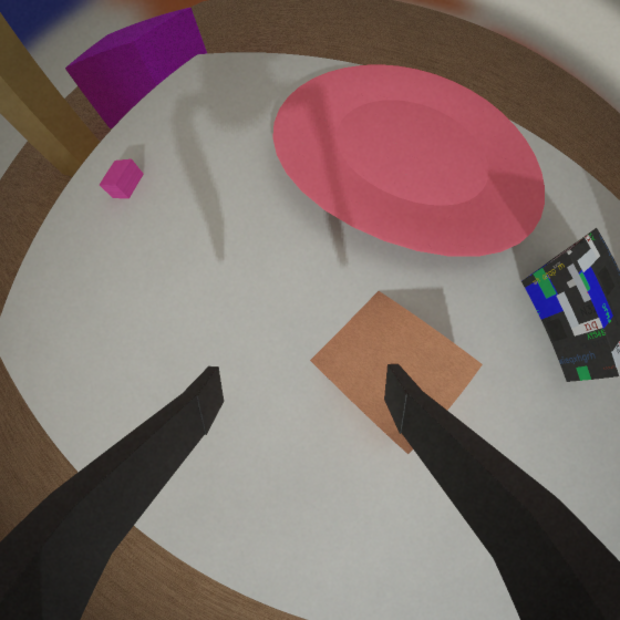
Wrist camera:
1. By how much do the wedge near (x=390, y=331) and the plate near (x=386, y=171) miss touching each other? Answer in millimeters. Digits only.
35
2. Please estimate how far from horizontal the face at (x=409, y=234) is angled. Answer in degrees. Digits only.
23
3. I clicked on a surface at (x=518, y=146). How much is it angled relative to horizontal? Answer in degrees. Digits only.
22
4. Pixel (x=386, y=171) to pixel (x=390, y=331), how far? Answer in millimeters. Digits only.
137
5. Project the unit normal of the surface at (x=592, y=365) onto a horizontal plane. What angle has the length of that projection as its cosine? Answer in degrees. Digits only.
0
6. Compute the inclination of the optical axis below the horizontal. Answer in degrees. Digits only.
75
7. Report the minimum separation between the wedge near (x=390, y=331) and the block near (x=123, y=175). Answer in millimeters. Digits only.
242
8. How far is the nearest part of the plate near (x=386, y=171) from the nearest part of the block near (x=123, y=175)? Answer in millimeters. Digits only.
147
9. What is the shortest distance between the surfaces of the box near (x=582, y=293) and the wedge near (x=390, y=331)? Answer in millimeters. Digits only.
90
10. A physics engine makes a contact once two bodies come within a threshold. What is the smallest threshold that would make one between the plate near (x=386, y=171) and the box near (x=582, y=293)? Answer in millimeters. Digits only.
25
